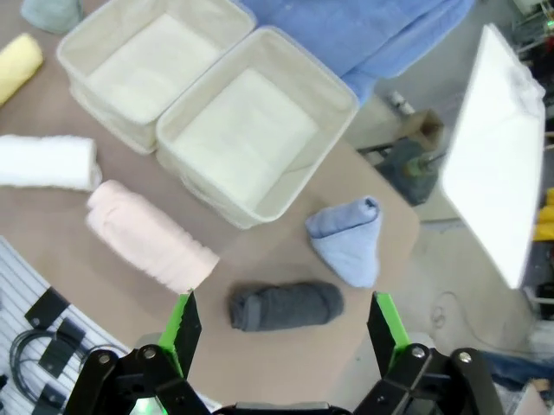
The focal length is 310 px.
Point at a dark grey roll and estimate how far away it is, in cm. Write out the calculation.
Location: (291, 306)
Opposite edges: (284, 285), (288, 328)
Size in the image = √((288 − 284)² + (328 − 285)²) = 43 px
Real size ≈ 7.4 cm
Distance = focal length × real size ÷ size in the image = 310 × 7.4 ÷ 43 = 53.3 cm
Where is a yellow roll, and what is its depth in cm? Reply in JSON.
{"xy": [29, 58], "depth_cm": 38.9}
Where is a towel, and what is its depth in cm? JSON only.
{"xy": [141, 233], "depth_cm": 43.9}
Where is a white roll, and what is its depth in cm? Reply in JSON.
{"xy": [61, 160], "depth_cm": 39.7}
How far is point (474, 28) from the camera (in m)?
2.268
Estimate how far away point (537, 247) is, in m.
2.294
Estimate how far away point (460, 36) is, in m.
2.220
